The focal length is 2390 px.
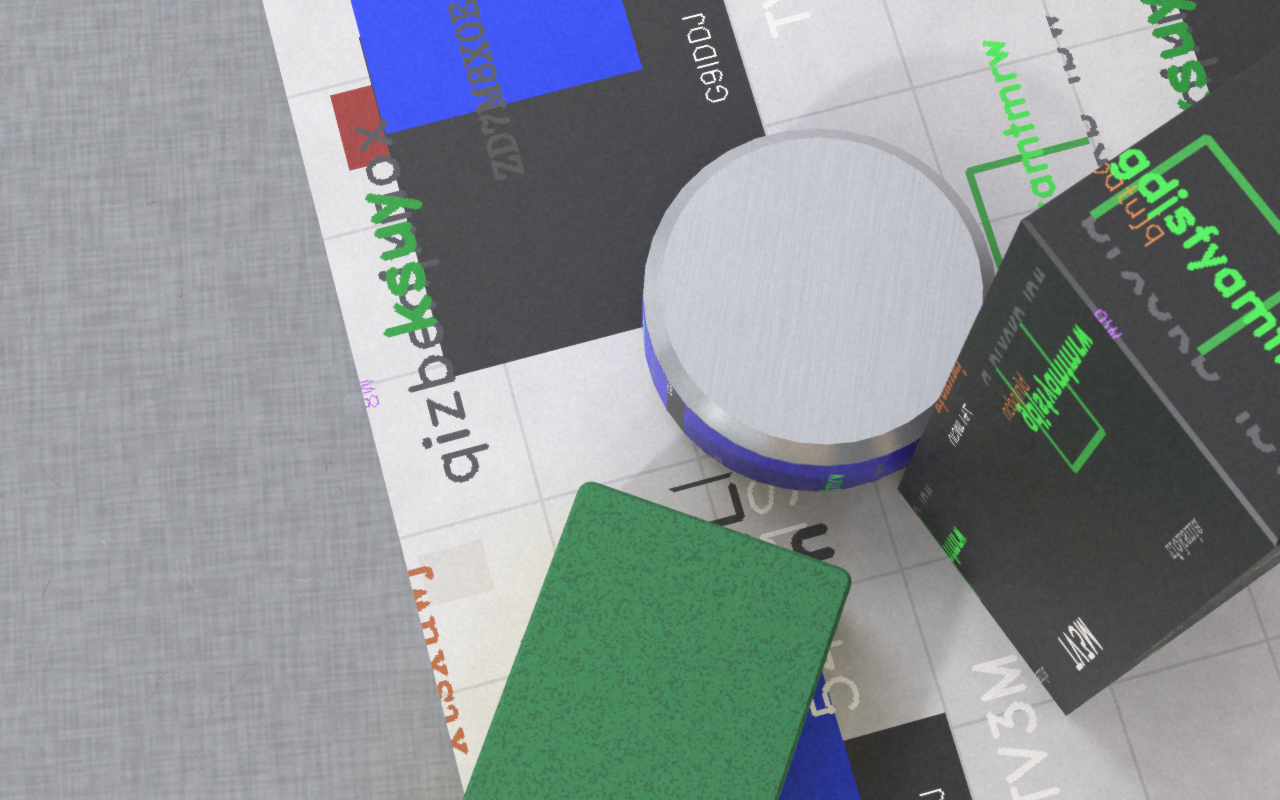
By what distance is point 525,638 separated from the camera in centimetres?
54.3

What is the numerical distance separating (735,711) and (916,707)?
2.34 inches

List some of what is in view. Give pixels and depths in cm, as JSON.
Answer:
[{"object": "can", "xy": [811, 306], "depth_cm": 56.7}]

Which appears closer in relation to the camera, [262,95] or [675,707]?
[675,707]

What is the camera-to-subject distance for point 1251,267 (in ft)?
1.314

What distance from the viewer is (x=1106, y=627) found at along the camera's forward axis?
0.501m

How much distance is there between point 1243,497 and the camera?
390 millimetres

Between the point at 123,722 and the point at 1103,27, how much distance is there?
30.6 centimetres

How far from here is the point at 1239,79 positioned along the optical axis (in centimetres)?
41.0

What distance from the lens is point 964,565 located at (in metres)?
0.576

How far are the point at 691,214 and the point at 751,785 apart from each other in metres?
0.137

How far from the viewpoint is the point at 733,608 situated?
0.545 m

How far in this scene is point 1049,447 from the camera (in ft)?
1.519

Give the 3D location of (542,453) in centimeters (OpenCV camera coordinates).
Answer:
(-2.4, 1.3, 59.4)

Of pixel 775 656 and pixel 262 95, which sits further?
pixel 262 95

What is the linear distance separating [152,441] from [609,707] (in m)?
0.141

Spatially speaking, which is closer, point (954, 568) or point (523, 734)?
point (523, 734)

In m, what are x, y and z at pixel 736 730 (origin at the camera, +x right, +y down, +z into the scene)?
(0.022, 0.074, 0.537)
